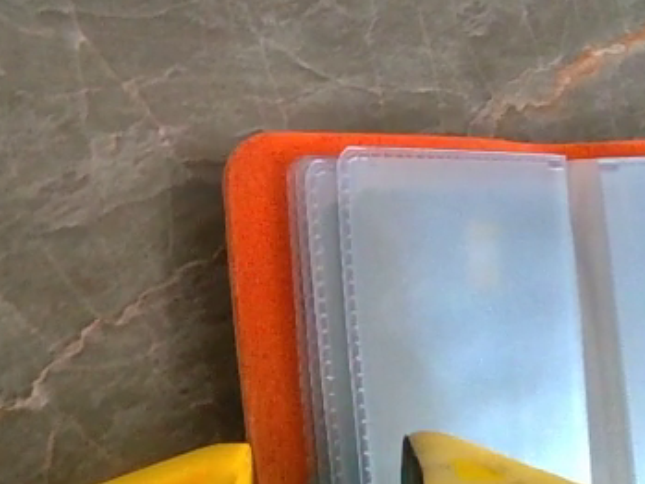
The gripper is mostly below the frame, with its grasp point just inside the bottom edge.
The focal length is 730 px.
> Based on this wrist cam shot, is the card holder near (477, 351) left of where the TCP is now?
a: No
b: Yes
a
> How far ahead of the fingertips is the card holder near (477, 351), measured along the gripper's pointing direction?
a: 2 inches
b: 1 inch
b
